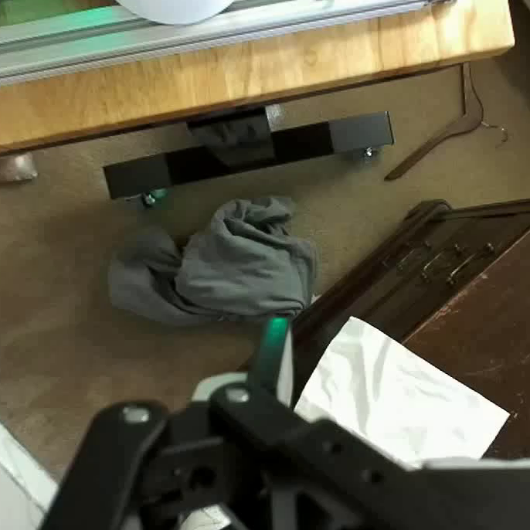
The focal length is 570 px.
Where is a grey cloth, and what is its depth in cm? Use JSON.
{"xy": [235, 266], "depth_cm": 121.0}
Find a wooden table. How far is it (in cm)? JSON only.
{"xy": [227, 73], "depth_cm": 59.1}
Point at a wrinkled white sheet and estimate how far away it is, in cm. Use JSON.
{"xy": [400, 393], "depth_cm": 58.8}
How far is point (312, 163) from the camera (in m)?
1.327
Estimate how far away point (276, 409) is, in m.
0.111
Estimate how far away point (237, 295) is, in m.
1.190
